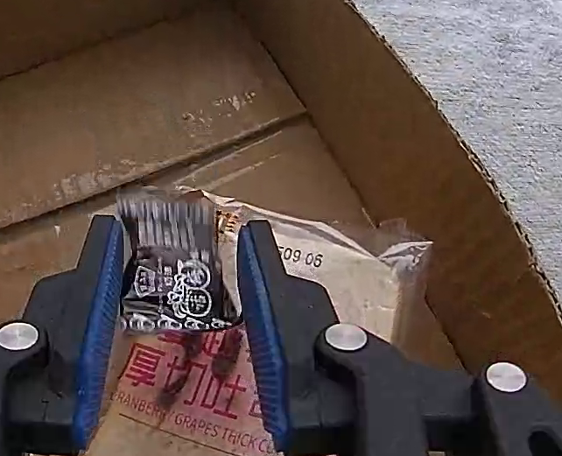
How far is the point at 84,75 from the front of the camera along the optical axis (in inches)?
8.84

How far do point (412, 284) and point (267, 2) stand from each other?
13.7 centimetres

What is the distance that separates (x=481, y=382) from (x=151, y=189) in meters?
0.160

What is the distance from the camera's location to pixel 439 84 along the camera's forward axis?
24.4 cm

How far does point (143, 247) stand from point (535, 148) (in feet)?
0.644

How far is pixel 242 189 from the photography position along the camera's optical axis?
212 millimetres

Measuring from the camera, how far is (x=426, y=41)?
25.4 cm

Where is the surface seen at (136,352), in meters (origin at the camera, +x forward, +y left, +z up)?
(0.151, 0.040, -0.037)

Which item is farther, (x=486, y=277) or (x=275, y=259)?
(x=486, y=277)

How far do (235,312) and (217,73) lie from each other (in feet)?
0.456

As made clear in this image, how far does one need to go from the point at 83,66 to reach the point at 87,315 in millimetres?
177

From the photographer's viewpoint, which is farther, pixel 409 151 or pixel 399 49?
pixel 399 49

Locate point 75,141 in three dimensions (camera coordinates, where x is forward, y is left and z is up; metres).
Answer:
(0.212, 0.086, 0.035)

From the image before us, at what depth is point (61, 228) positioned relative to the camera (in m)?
0.198

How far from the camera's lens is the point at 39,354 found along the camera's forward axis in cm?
7.2

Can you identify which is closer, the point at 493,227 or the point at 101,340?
the point at 101,340

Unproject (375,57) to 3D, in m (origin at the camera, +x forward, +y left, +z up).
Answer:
(0.177, -0.034, 0.056)

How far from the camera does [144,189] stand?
0.208 meters

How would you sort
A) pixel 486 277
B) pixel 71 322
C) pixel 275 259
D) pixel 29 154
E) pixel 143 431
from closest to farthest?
1. pixel 71 322
2. pixel 275 259
3. pixel 143 431
4. pixel 486 277
5. pixel 29 154

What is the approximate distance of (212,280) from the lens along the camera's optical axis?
0.388ft

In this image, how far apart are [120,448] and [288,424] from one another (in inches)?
3.51

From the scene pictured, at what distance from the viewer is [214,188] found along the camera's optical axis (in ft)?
0.693

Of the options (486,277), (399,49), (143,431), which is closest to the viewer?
(143,431)
